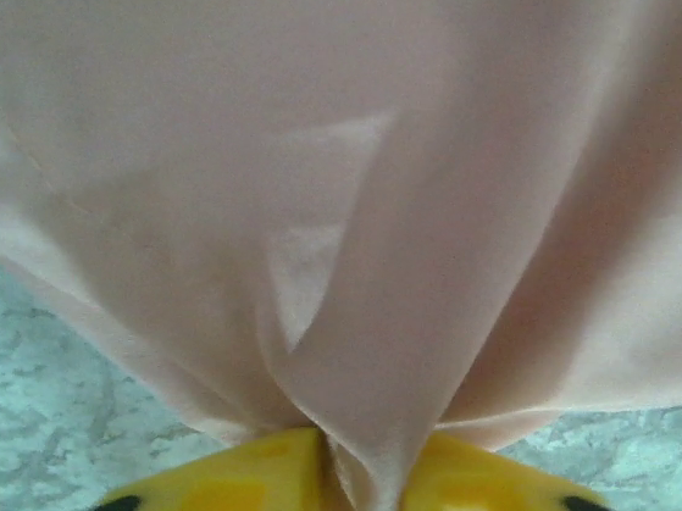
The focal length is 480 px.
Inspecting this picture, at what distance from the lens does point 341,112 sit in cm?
6.8

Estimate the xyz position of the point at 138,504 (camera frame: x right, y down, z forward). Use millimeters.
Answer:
(-26, 32, 61)

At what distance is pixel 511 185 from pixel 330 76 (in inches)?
1.21

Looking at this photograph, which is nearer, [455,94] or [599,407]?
[455,94]

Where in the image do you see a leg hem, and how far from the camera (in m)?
(314, 392), 0.076 m

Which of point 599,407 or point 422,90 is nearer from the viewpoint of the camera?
point 422,90

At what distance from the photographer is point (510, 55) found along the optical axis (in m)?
0.066

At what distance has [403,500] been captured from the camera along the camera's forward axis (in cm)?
6.4

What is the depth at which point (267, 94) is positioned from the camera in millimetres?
66

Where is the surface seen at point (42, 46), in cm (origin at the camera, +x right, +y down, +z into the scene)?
(-3.8, -2.6, 6.1)

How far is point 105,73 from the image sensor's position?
0.063 meters

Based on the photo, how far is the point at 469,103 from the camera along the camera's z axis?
6.8 cm

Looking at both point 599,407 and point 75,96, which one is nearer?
point 75,96

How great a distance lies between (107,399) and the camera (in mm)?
84

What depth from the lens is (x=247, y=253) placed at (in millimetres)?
73

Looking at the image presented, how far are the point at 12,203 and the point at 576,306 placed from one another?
0.088 m

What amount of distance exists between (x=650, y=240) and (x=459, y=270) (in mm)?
33

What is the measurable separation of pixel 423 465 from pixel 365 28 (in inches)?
2.48
